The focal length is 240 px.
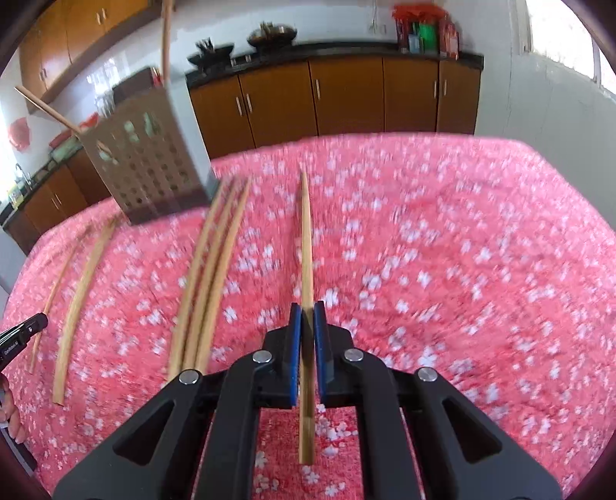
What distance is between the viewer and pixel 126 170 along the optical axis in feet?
0.641

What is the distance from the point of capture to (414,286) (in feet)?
0.484

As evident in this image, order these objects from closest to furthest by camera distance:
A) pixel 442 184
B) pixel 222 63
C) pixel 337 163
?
pixel 442 184
pixel 337 163
pixel 222 63

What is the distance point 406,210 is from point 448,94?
1.556 metres

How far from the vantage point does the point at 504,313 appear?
0.118 metres

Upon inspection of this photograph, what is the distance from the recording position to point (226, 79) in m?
0.995

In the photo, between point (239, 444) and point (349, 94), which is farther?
point (349, 94)

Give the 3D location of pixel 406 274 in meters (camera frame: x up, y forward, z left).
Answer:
(-0.017, 0.155, -0.068)

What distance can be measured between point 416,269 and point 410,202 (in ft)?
0.271

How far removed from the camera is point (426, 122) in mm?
1266

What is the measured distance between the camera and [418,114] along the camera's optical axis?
4.018 feet

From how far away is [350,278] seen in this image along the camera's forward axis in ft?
0.524

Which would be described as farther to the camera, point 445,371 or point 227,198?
point 227,198

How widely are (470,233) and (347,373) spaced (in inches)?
6.80

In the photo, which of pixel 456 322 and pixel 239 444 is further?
pixel 456 322

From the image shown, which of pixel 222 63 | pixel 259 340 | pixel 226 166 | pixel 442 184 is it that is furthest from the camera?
pixel 222 63

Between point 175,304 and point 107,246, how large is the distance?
18.0cm

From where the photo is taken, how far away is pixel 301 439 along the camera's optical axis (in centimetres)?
8.6

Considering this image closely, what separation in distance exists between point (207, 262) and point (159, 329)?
0.069m

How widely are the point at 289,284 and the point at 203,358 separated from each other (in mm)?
78

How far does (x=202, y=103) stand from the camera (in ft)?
3.497

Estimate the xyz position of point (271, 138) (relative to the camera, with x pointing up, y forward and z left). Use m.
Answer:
(0.669, 1.302, 0.220)

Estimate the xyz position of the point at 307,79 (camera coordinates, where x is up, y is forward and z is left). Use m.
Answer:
(0.931, 1.059, 0.005)
